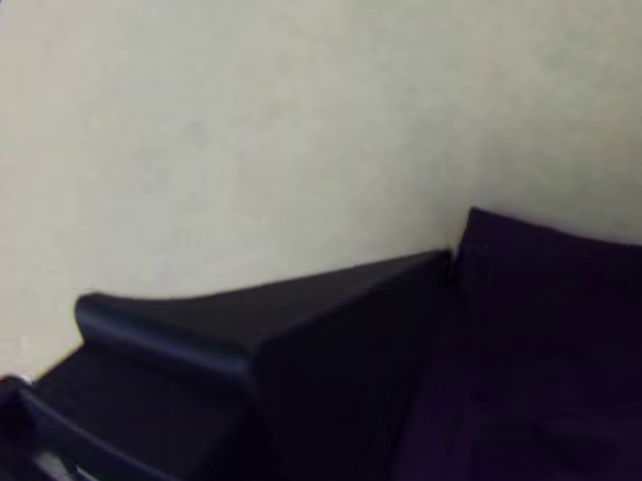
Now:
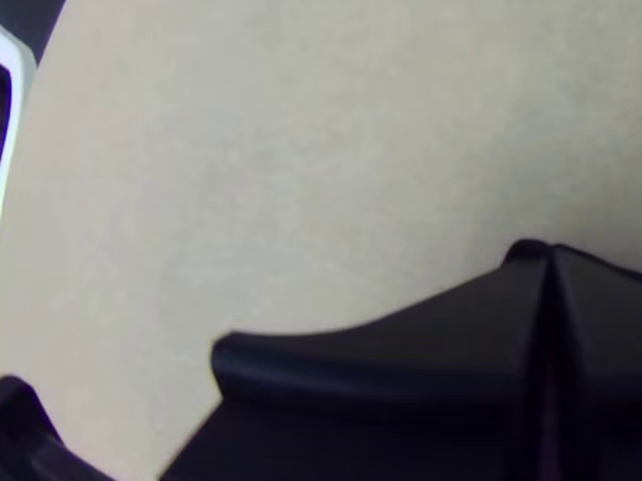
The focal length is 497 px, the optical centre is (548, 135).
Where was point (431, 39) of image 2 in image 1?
out of view
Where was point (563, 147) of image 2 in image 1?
[532, 118]
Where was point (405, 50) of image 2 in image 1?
[354, 6]
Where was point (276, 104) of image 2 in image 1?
[212, 68]
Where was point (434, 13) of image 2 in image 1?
out of view
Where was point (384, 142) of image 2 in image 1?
[326, 112]
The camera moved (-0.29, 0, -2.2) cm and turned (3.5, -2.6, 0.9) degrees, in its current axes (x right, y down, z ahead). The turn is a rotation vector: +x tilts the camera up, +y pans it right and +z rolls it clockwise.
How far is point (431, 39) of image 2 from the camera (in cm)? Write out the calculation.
Match in image 1: out of view, so can't triangulate
Estimated depth ≈ 15.8 cm
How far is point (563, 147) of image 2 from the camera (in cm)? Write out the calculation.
Match in image 1: (532, 118)
Lens distortion: small
With the camera's turn undone = (532, 118) rotated by (-3.5, 2.6, -0.9) degrees = (555, 148)
Disparity in x = 555 - 563 = -8 px, too small to triangulate
Estimated depth ≈ 15.0 cm
